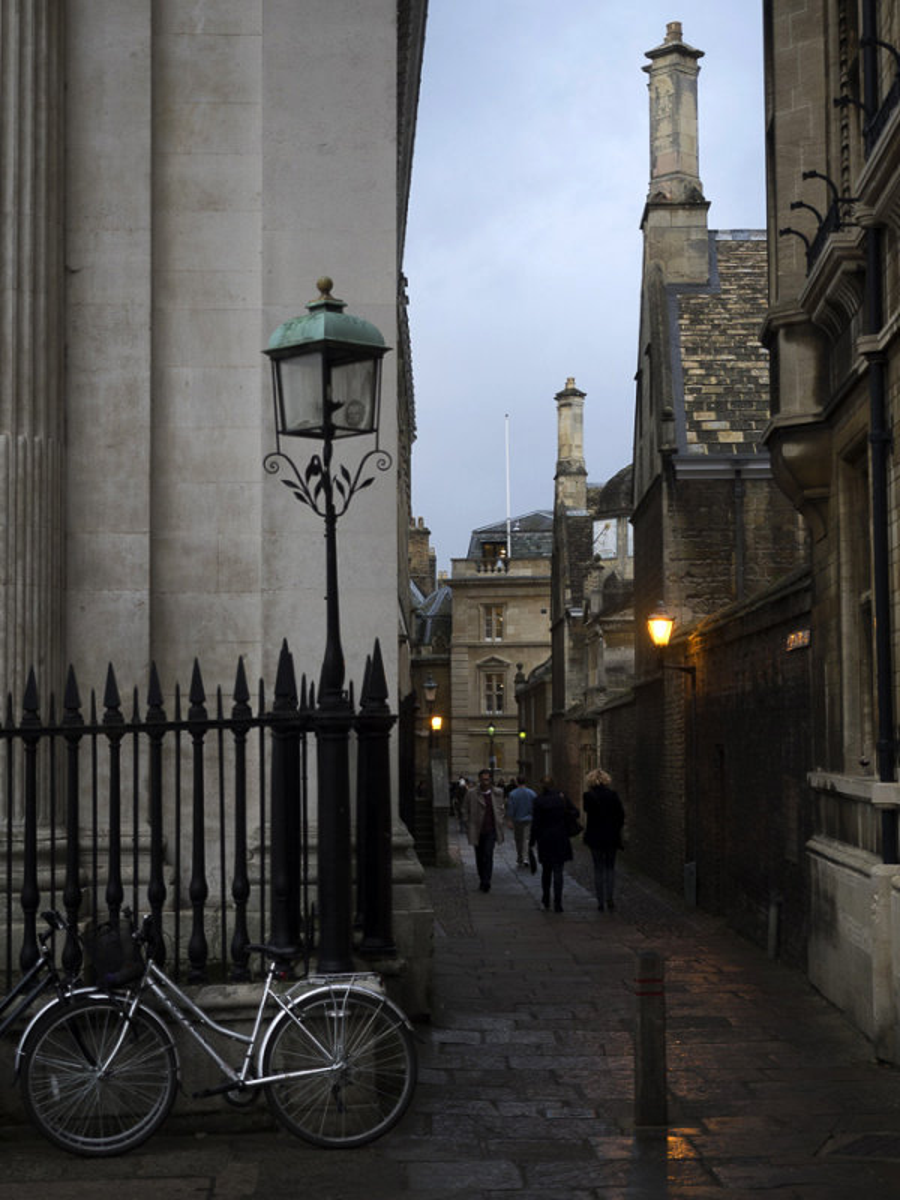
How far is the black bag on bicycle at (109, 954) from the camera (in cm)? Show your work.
Edges: (111, 920), (111, 989)
Physical size ≈ 30.5 cm
Apparent size = 989 - 920 = 69 px
Focal length ≈ 1540 px
Depth = focal length * physical size / apparent size = 1540 * 30.5 / 69 = 680.7 cm
